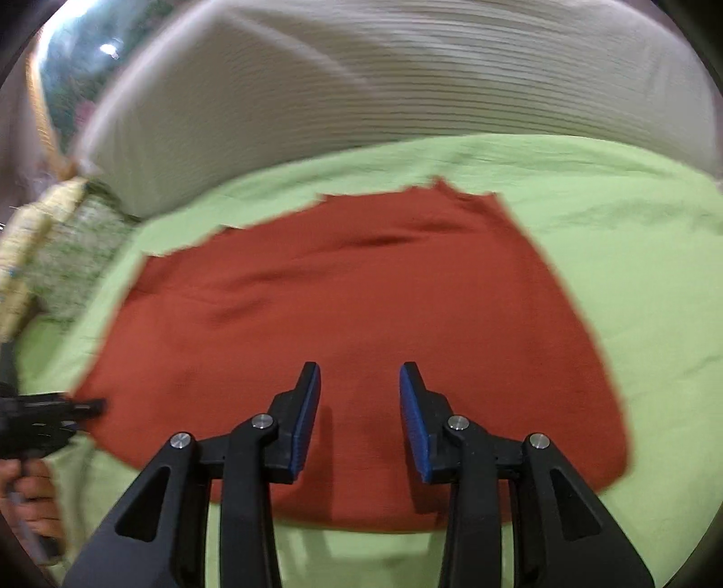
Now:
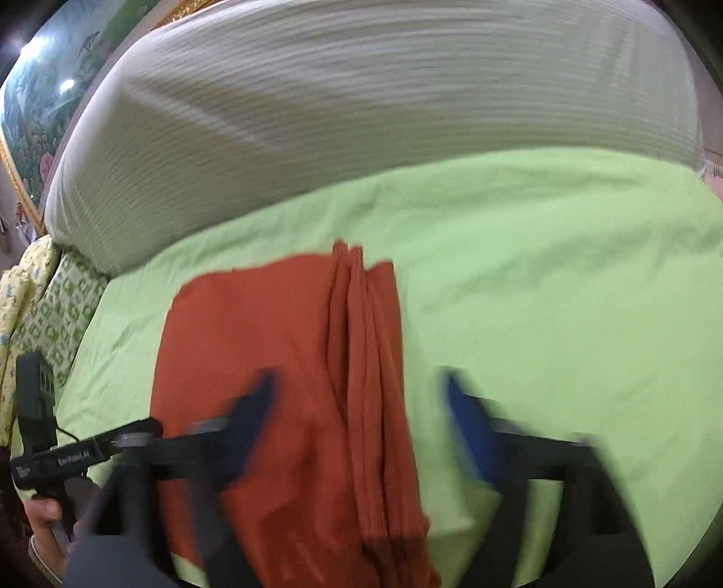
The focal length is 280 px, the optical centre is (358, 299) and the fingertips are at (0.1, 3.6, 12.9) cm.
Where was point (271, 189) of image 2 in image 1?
[366, 132]
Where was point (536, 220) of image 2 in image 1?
[604, 185]
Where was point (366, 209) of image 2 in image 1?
[463, 158]
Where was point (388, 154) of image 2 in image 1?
[478, 119]
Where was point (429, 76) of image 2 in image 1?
[519, 65]
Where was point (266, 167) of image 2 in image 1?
[367, 111]
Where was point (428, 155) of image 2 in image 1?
[509, 127]
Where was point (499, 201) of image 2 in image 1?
[573, 169]
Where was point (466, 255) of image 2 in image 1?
[558, 199]
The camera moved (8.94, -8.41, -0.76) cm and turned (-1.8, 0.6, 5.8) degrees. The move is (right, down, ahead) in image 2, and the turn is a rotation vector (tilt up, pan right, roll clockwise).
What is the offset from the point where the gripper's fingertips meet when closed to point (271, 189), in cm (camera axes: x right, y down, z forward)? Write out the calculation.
In image 1: (366, 132)
Lens distortion: too large to triangulate
Depth: about 30.2 cm
Right of the camera: about -10.4 cm
Down from the camera: about -13.1 cm
From the fingertips = (right, down, depth) - fingertips = (-10.4, -13.1, 30.2) - (0.1, 3.6, 12.9) = (-10.5, -16.7, 17.3) cm
Is that point where the fingertips would close? no
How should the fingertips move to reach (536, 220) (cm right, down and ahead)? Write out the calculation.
In image 1: (604, 185)
Lens distortion: too large to triangulate
Depth: about 19.1 cm
Right of the camera: about 14.7 cm
Down from the camera: about -6.5 cm
From the fingertips = (right, down, depth) - fingertips = (14.7, -6.5, 19.1) - (0.1, 3.6, 12.9) = (14.6, -10.1, 6.2) cm
Is that point where the fingertips would close? no
